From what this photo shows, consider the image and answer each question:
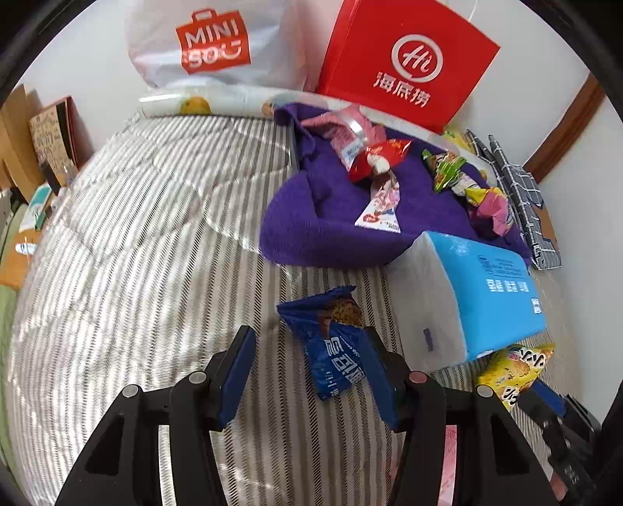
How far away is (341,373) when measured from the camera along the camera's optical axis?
12.5 cm

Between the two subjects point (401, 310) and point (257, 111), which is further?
point (257, 111)

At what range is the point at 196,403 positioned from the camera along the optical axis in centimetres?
6.1

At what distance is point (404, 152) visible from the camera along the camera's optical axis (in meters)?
0.190

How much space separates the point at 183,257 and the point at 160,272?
2.0 centimetres

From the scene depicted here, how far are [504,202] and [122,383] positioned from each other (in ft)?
1.287

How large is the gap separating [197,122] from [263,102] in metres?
0.087

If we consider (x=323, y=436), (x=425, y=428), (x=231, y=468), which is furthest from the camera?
(x=323, y=436)

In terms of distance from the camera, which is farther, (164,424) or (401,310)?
(401,310)

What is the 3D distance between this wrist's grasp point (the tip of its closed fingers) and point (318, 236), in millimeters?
59

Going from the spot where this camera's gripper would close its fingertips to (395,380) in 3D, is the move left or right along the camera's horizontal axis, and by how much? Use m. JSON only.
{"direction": "right", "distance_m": 0.032}

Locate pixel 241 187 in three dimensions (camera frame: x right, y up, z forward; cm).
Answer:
(-5.7, 7.4, 19.7)

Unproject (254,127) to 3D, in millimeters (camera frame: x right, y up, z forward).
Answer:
(-65, 178, 255)

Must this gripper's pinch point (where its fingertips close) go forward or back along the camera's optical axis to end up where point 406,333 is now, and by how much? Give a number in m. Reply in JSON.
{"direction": "forward", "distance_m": 0.023}

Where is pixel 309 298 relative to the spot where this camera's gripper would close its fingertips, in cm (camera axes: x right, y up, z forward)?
(0.2, 1.7, 1.6)

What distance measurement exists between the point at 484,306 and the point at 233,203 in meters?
0.199

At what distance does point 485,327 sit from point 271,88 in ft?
1.101

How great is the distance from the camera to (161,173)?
18.5 cm

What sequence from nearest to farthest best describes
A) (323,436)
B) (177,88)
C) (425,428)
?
(425,428) → (323,436) → (177,88)

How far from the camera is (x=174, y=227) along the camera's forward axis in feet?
0.529

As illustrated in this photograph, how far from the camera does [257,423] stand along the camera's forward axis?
4.35 inches

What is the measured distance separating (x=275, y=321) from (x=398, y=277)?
0.094 m

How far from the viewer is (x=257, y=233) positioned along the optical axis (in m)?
0.176

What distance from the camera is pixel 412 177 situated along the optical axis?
0.273 metres

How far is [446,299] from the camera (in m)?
0.121

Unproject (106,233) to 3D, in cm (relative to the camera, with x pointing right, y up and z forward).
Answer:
(-16.2, 3.0, 14.1)
